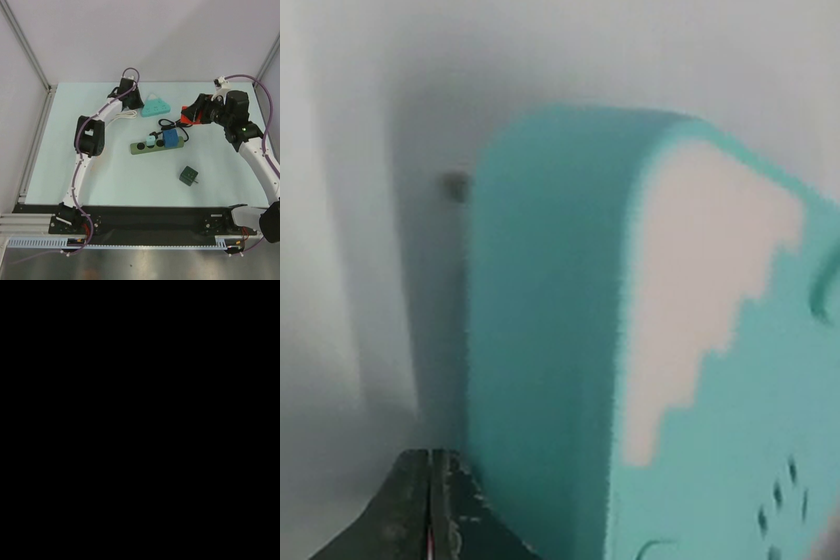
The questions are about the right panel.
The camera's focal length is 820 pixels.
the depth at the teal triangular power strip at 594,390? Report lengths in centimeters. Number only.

12.1

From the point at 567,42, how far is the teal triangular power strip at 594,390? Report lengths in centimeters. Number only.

7.3

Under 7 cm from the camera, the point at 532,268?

No.

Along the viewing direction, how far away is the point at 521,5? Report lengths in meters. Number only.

0.154

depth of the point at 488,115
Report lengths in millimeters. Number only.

150

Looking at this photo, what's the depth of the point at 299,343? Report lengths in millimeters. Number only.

127

